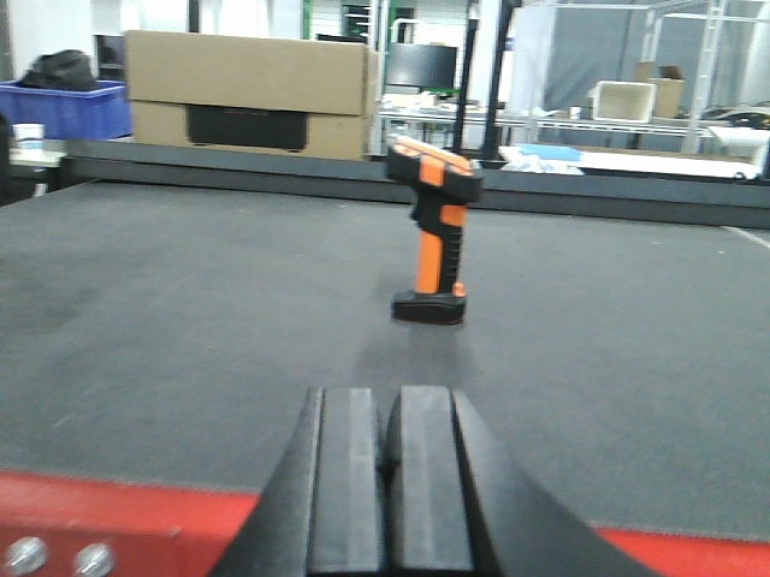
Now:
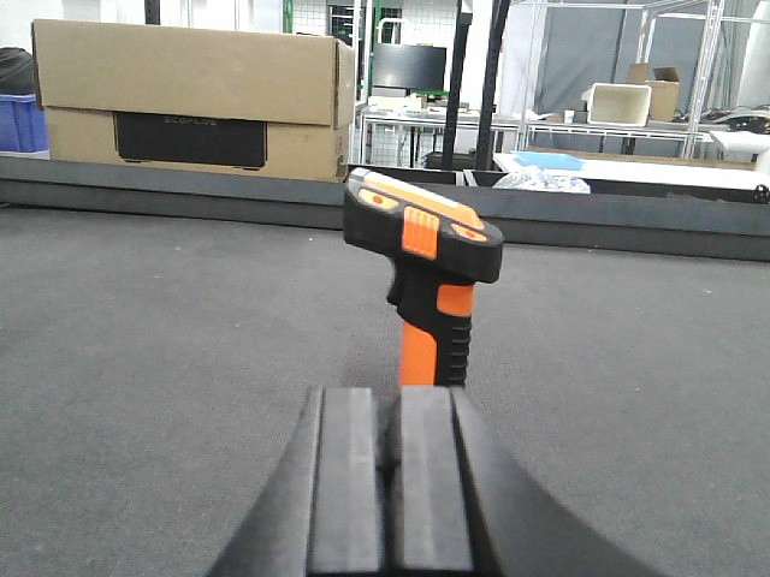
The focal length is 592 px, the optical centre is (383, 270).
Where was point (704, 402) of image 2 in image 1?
[627, 301]
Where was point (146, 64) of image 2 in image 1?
[212, 66]
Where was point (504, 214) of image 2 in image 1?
[500, 187]
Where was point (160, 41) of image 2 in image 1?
[224, 47]
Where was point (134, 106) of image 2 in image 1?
[202, 99]
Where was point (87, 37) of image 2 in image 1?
[166, 44]
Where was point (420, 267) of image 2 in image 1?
[431, 193]
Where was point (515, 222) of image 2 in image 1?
[508, 194]
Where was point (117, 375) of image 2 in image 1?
[225, 278]
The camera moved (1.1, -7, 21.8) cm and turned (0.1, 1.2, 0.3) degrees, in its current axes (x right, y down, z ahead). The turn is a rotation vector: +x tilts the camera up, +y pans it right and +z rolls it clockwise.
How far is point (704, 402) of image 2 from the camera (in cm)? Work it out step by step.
Same point in image 1: (627, 301)
Lens distortion: small
Without the rotation = (627, 301) rotated by (-0.1, -1.2, -0.3) degrees = (613, 301)
Disparity in y = 301 - 402 = -101 px
Pixels from centre = 301 - 270 = 31 px
Depth = (focal length * move down - pixels from centre * move ahead) / disparity = (592 * (-7) - 31 * 21.8) / (-101) = (-4144 - 675.8) / (-101) = -4819.8 / (-101) = 47.7 cm
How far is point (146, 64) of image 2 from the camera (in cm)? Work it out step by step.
Same point in image 1: (212, 66)
Lens distortion: small
Without the rotation = (212, 66) rotated by (-0.1, -1.2, -0.3) degrees = (198, 67)
Disparity in x = 198 - 146 = 52 px
Pixels from centre = 198 - 383 = -185 px
Depth = (focal length * move right - pixels from centre * move ahead) / disparity = (592 * 1.1 - (-185) * 21.8) / 52 = (651.2 - (-4033)) / 52 = 4684.2 / 52 = 90.1 cm
